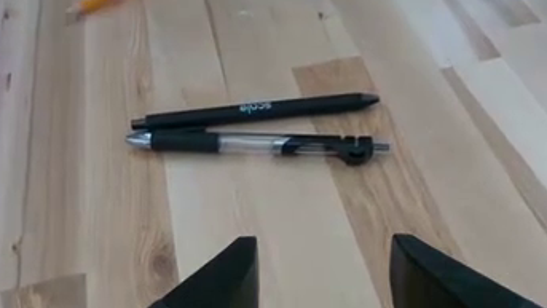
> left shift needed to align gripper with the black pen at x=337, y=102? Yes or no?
no
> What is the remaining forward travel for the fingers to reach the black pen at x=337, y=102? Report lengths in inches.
8.0 in
